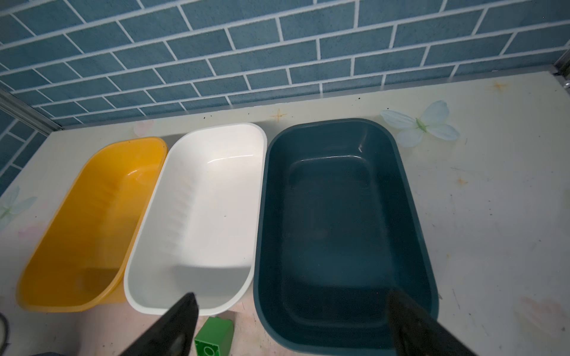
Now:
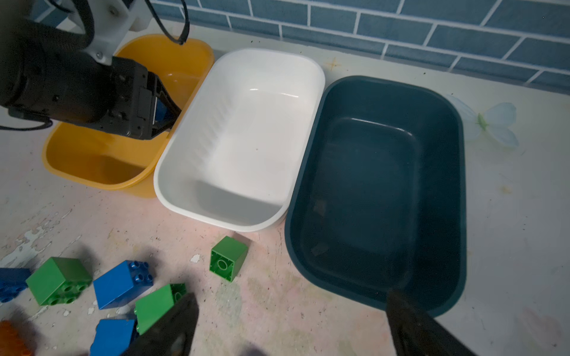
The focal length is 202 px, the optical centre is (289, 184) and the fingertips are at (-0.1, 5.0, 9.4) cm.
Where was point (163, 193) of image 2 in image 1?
[135, 296]
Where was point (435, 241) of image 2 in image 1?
[406, 256]
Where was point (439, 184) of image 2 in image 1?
[394, 198]
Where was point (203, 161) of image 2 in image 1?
[176, 244]
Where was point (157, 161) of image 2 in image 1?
[126, 264]
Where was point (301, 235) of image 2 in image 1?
[282, 290]
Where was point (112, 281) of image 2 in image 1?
out of view
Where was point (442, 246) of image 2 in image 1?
[413, 261]
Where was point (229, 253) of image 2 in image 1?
[213, 336]
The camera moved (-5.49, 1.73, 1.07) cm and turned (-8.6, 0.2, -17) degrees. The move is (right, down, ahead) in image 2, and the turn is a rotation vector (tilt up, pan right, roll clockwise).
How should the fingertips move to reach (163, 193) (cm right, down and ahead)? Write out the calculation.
In image 1: (135, 296)
Lens distortion: small
Corrected for the turn = (135, 296) rotated by (8.6, -0.2, 17) degrees = (121, 214)
Parallax in x = 121 - 163 = -42 px
Pixels from centre = 121 - 289 = -168 px
Depth = (focal length * move right - pixels from centre * move ahead) / parallax = (202 * (-5.49) - (-168) * 1.07) / (-42) = (-1108.98 - (-179.76)) / (-42) = -929.22 / (-42) = 22.1 cm
Right of the camera ~ -13.9 cm
Down from the camera ~ 0.8 cm
From the fingertips = (right, down, depth) - fingertips = (-13.9, 0.8, 22.1) - (-0.1, 5.0, 9.4) = (-13.8, -4.2, 12.7) cm
Between the fingers? no
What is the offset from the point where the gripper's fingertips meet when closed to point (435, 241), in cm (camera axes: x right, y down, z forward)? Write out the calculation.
In image 1: (406, 256)
Lens distortion: small
Corrected for the turn = (406, 256) rotated by (8.6, -0.2, 17) degrees = (379, 252)
Parallax in x = 379 - 435 = -56 px
Pixels from centre = 379 - 289 = 90 px
Depth = (focal length * move right - pixels from centre * move ahead) / parallax = (202 * (-5.49) - 90 * 1.07) / (-56) = (-1108.98 - 96.3) / (-56) = -1205.28 / (-56) = 21.5 cm
Right of the camera ~ 15.5 cm
Down from the camera ~ 5.6 cm
From the fingertips = (right, down, depth) - fingertips = (15.5, 5.6, 21.5) - (-0.1, 5.0, 9.4) = (15.6, 0.6, 12.1) cm
Between the fingers? no
